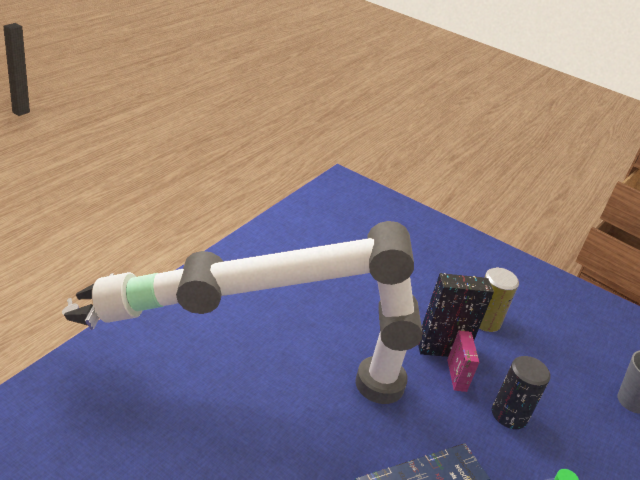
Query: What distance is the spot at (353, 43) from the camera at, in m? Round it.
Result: That's 5.1m.
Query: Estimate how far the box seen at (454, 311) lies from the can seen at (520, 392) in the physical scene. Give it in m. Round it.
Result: It's about 0.2m.
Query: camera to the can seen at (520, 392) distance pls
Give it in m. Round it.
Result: Roughly 1.2m.
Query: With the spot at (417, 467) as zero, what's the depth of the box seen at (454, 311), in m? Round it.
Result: It's 0.2m farther away.
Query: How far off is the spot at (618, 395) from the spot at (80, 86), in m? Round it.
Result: Around 3.4m.
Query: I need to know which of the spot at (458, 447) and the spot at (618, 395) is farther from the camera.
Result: The spot at (618, 395), it's more distant.
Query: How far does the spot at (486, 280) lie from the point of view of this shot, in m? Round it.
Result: Roughly 1.3m.
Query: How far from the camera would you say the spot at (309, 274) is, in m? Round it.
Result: Depth: 1.1m.
